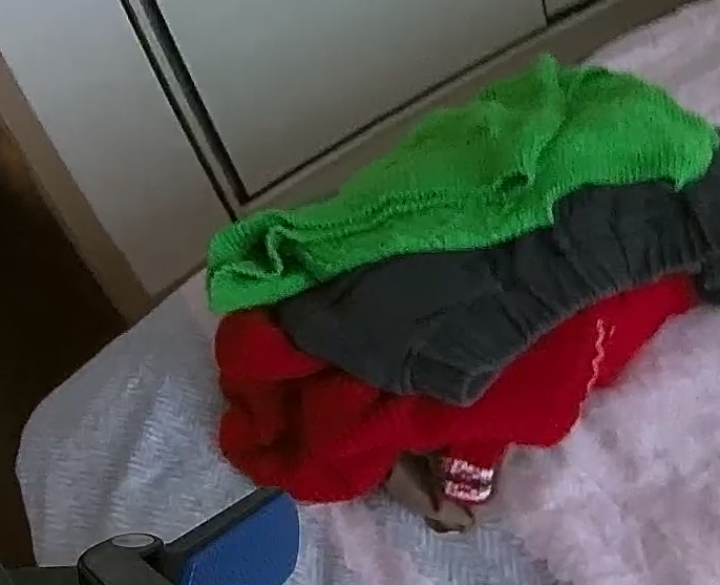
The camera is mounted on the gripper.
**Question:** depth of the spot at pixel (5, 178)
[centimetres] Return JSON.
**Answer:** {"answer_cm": 294}

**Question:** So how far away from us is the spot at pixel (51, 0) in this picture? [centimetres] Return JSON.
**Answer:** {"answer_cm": 141}

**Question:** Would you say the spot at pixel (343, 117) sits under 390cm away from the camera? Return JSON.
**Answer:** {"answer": true}

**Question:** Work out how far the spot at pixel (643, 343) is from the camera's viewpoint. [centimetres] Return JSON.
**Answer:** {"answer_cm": 52}

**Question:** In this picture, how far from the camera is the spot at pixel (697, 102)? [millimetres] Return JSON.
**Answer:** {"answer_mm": 711}

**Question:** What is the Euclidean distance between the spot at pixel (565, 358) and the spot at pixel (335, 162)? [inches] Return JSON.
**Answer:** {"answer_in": 55}

